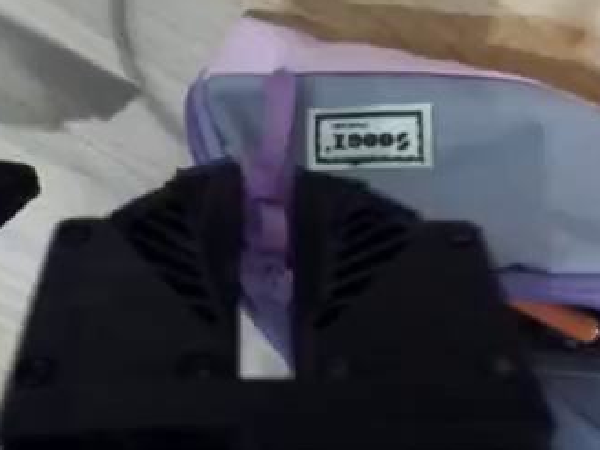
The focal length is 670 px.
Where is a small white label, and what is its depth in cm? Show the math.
Position in the image: (377, 136)
Edge pixels: (307, 138), (430, 136)
Apparent size = √((430 − 307)² + (138 − 136)²) = 123 px
True size ≈ 4.0 cm
Distance from the camera = focal length × true size ÷ apparent size = 670 × 4.0 ÷ 123 = 21.8 cm
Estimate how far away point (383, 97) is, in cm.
21.6
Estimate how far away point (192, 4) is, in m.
0.255
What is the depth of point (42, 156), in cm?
29.3
